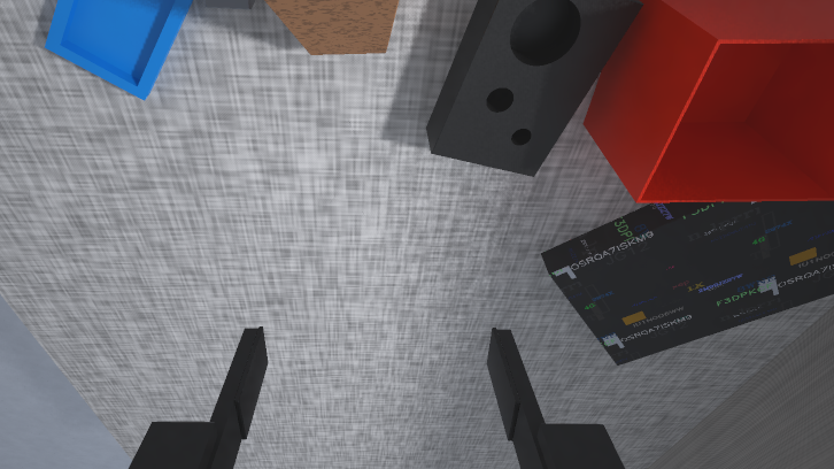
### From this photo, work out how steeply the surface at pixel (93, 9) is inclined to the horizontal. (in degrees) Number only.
0

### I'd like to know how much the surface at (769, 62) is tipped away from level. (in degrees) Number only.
0

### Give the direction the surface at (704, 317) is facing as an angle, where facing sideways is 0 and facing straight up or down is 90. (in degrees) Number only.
90

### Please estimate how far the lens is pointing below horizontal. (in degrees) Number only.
45

